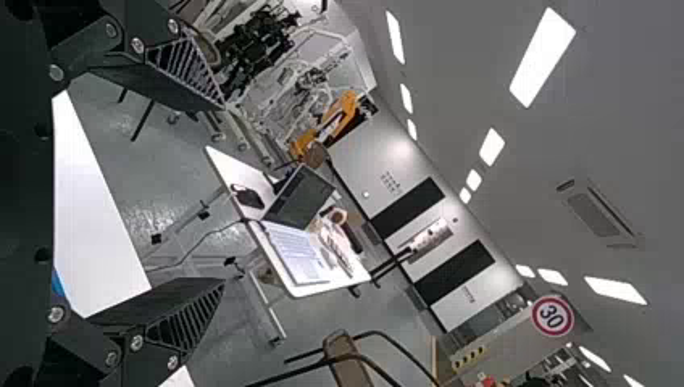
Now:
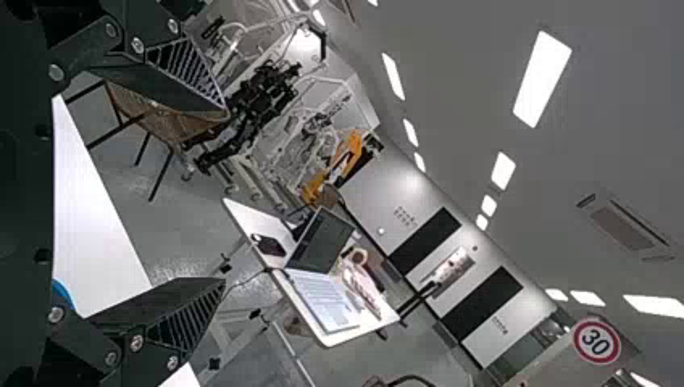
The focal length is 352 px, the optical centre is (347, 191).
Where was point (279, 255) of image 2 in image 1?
[257, 207]
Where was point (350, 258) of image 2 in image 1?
[330, 217]
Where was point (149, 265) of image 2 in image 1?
[128, 205]
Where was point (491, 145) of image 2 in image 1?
[482, 121]
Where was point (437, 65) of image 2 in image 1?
[441, 31]
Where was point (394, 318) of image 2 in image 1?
[365, 278]
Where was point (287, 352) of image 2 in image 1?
[261, 299]
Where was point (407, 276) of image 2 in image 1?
[386, 240]
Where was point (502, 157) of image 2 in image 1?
[492, 133]
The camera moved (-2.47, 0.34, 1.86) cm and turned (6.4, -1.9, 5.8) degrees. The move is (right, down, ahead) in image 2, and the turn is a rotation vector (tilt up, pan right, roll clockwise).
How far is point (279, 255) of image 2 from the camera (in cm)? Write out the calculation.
Match in image 1: (257, 207)
Lens distortion: small
Corrected for the turn = (257, 207) rotated by (-6.4, 1.9, -5.8) degrees = (272, 255)
Shift in x = 272 − 279 = -7 px, too small to triangulate
Estimated depth ≈ 117.3 cm
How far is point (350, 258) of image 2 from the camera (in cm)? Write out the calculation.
Match in image 1: (330, 217)
Lens distortion: small
Corrected for the turn = (330, 217) rotated by (-6.4, 1.9, -5.8) degrees = (346, 258)
Shift in x = 346 − 350 = -4 px, too small to triangulate
Estimated depth ≈ 199.4 cm
